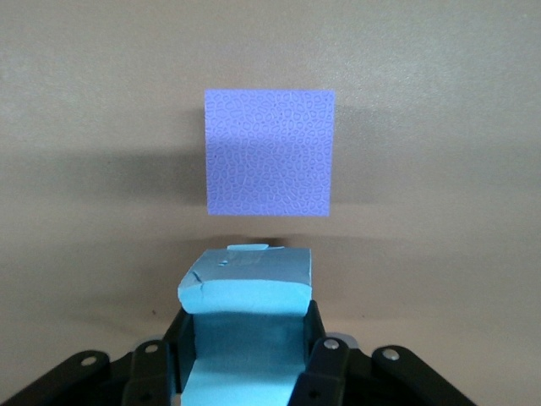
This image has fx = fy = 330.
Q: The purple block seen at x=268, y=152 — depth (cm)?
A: Looks like 15.0 cm.
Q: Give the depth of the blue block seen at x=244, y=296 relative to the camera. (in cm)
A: I'd estimate 14.0 cm.
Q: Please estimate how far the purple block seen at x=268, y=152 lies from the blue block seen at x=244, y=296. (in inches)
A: Estimated: 2.5 in.
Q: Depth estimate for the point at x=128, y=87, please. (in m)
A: Roughly 0.202 m.
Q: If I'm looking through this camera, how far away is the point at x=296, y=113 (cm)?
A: 14.4 cm from the camera.
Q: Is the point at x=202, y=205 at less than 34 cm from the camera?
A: Yes
